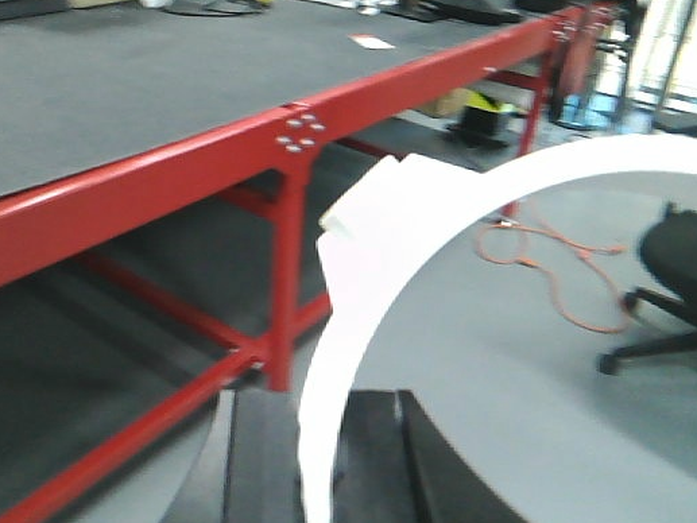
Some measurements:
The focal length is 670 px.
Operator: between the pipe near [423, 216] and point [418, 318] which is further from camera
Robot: point [418, 318]
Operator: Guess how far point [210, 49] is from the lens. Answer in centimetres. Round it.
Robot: 115 cm
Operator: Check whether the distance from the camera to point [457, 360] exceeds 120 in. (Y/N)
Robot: N
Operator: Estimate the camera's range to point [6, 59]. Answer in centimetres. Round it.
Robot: 101 cm
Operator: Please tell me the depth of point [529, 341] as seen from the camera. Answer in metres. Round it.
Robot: 2.11 m
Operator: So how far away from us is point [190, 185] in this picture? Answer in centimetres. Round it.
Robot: 91 cm
